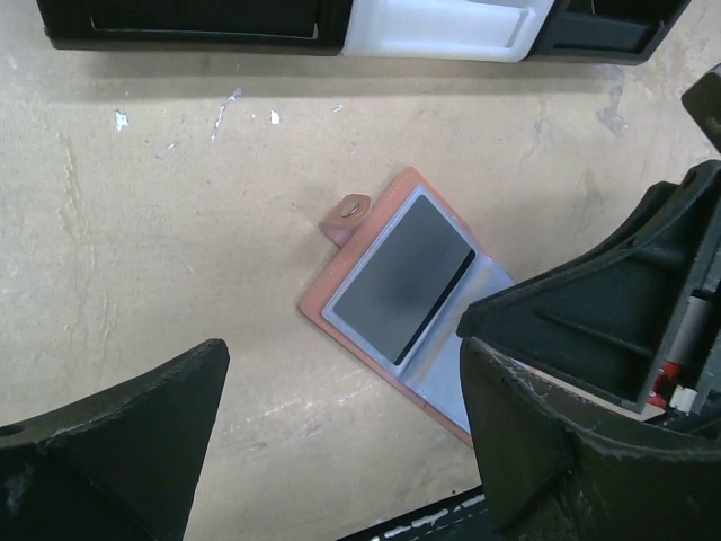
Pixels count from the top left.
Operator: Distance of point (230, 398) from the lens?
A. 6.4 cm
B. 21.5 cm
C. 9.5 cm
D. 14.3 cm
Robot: B.
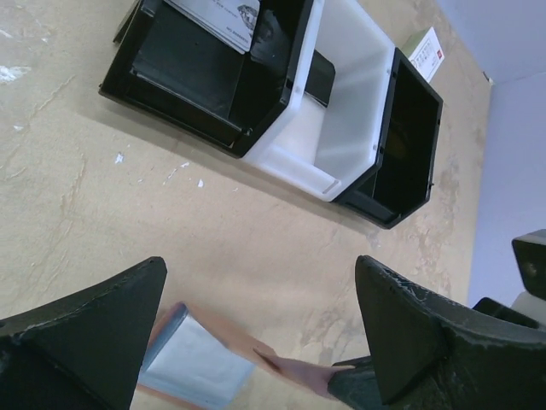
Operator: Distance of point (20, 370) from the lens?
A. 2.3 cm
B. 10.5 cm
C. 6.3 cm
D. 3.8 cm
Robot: C.
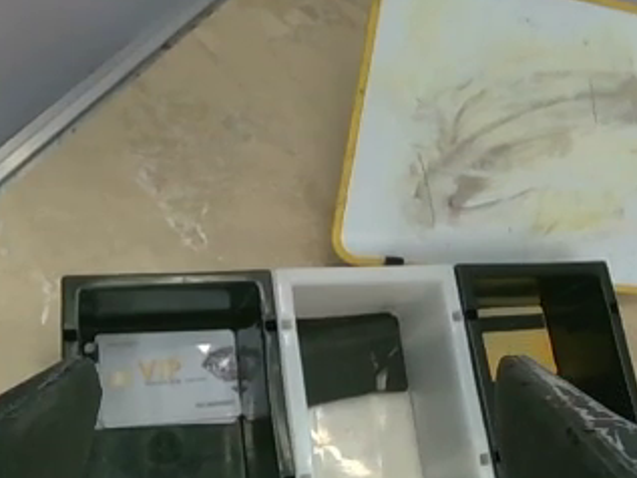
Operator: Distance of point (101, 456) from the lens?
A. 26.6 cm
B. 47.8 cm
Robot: B.
